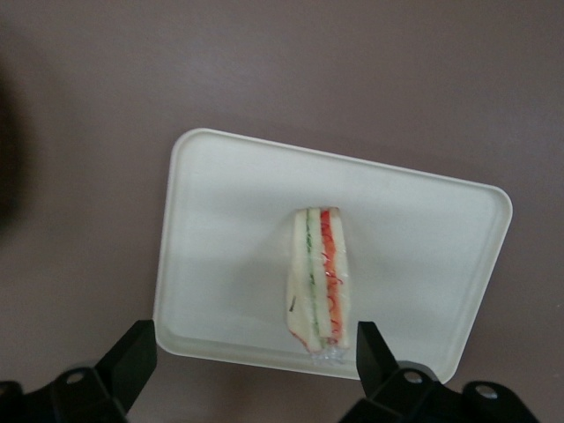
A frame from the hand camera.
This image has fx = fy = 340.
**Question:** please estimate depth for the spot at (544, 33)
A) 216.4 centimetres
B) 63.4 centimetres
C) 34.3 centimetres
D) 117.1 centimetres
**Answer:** C

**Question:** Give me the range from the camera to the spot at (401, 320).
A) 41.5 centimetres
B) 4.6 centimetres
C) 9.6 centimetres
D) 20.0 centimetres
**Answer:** A

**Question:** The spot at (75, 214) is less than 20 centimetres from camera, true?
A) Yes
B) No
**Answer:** B

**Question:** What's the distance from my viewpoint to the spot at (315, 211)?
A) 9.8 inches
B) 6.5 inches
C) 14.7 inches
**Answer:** C

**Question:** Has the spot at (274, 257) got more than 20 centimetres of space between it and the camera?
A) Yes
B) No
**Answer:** A

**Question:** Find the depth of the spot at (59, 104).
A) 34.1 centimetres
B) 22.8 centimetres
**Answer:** A

